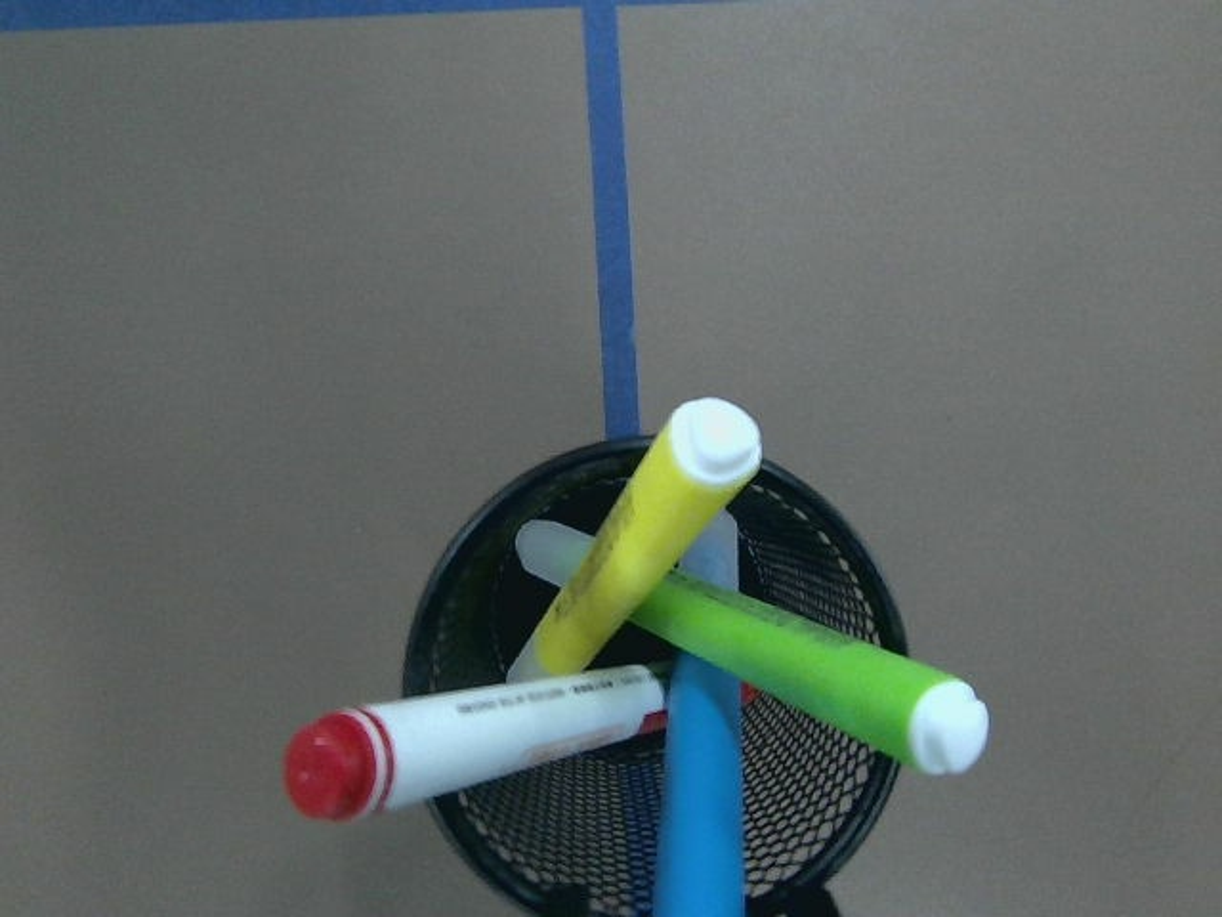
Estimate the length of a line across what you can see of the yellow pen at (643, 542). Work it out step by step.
Real span ≈ 1.5 cm
Opposite edges: (608, 518), (676, 564)
Span in the image = √((676 − 608)² + (564 − 518)²) = 82 px
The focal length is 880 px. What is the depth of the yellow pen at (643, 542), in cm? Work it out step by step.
Distance = focal length × real span ÷ span in the image = 880 × 1.5 ÷ 82 = 16.1 cm
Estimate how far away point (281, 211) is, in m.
0.251
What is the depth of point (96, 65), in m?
0.251
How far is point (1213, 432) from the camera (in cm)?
25.9
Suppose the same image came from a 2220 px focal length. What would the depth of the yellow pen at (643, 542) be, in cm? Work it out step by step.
Distance = focal length × real span ÷ span in the image = 2220 × 1.5 ÷ 82 = 40.6 cm
